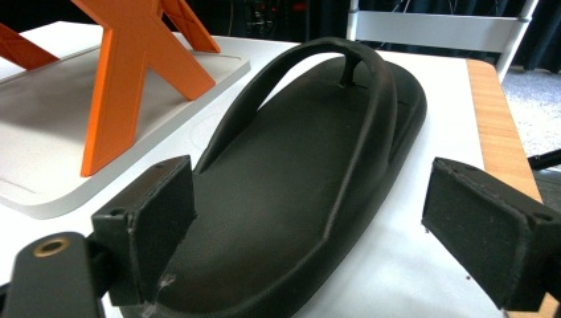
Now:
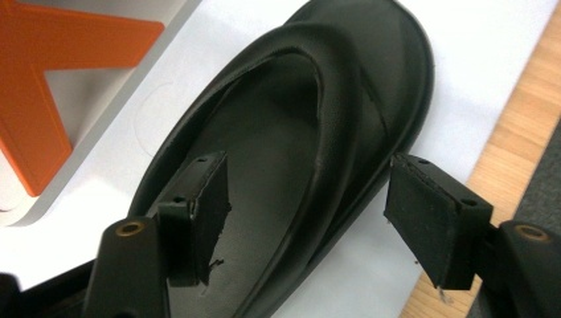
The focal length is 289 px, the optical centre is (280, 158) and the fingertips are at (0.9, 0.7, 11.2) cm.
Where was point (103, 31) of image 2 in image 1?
[183, 56]
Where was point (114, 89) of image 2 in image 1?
[175, 111]
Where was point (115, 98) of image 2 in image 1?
[176, 116]
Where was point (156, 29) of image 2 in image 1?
[211, 81]
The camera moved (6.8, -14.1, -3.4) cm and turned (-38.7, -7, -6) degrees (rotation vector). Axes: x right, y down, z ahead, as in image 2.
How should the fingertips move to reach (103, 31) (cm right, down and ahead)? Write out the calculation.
Match in image 1: (183, 56)
Lens distortion: small
Corrected for the turn = (183, 56) rotated by (38.7, 7, 6) degrees = (198, -310)
Disparity in y = -310 - 31 = -341 px
Pixels from centre = -310 - 158 = -468 px
Depth = (focal length * move down - pixels from centre * move ahead) / disparity = (289 * (-14.1) - (-468) * (-3.4)) / (-341) = (-4074.9 - 1591.2) / (-341) = -5666.1 / (-341) = 16.6 cm
Right of the camera = (x - centre x) * depth / focal length = (103 - 280) * 16.6 / 289 = -10.2 cm
Down from the camera = (y - centre y) * depth / focal length = (31 - 158) * 16.6 / 289 = -7.3 cm
From the fingertips = (right, down, depth) - fingertips = (-10.2, -7.3, 16.6) - (0.9, 0.7, 11.2) = (-11.1, -8.0, 5.4) cm
Is that point where the fingertips would close? no
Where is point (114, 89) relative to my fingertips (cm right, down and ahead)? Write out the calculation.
Match in image 1: (175, 111)
Lens distortion: small
Corrected for the turn = (175, 111) rotated by (38.7, 7, 6) degrees = (196, -169)
Disparity in y = -169 - 89 = -258 px
Pixels from centre = -169 - 158 = -327 px
Depth = (focal length * move down - pixels from centre * move ahead) / disparity = (289 * (-14.1) - (-327) * (-3.4)) / (-258) = (-4074.9 - 1111.8) / (-258) = -5186.7 / (-258) = 20.1 cm
Right of the camera = (x - centre x) * depth / focal length = (114 - 280) * 20.1 / 289 = -11.5 cm
Down from the camera = (y - centre y) * depth / focal length = (89 - 158) * 20.1 / 289 = -4.8 cm
From the fingertips = (right, down, depth) - fingertips = (-11.5, -4.8, 20.1) - (0.9, 0.7, 11.2) = (-12.4, -5.5, 8.9) cm
Is that point where the fingertips would close? no
